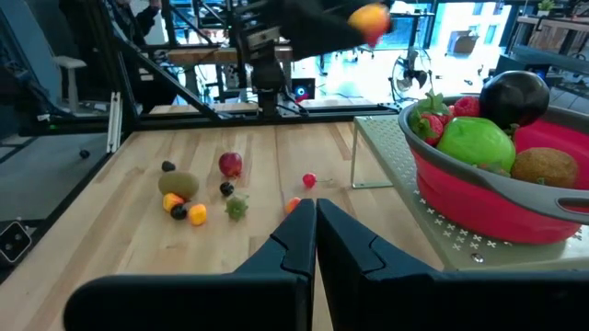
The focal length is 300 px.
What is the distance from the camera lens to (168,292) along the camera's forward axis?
35mm

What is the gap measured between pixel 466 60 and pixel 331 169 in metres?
3.752

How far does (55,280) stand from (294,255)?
464 mm

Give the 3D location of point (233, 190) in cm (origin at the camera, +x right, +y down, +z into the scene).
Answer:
(-10.9, 4.6, 54.2)

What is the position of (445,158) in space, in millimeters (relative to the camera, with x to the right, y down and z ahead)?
(114, -5, 224)

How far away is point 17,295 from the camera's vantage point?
36.7cm

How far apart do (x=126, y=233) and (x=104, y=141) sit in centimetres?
39.7

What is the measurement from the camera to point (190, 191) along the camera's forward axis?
0.515 meters

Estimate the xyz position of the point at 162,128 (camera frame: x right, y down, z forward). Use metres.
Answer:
(-0.346, -0.097, 0.786)

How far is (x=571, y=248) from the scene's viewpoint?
0.813 ft

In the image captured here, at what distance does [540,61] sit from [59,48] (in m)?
3.687

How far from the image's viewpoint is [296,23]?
0.274m

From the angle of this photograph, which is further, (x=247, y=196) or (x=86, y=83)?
(x=86, y=83)

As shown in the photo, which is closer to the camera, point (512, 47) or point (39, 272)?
point (39, 272)

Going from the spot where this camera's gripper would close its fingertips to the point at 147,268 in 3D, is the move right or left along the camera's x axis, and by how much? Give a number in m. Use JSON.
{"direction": "left", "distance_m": 0.208}

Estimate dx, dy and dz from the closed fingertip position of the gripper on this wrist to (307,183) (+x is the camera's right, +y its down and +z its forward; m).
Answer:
(0.015, 0.015, 0.445)

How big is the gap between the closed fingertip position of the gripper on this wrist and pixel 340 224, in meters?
0.027

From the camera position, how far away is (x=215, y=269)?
0.401 metres

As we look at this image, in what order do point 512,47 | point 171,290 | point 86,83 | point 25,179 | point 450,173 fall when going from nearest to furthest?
point 171,290, point 450,173, point 25,179, point 86,83, point 512,47

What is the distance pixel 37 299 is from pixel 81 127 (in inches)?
21.50

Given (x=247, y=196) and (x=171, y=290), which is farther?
(x=247, y=196)

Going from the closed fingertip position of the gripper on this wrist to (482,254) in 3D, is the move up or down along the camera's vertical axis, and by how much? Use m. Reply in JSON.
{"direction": "down", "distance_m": 0.055}

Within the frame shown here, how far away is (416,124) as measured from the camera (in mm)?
273

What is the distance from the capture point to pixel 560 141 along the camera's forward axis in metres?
0.298

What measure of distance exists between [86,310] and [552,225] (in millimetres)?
290

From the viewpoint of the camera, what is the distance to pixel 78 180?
1.939ft

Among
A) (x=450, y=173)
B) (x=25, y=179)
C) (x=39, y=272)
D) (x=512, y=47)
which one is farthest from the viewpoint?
(x=512, y=47)
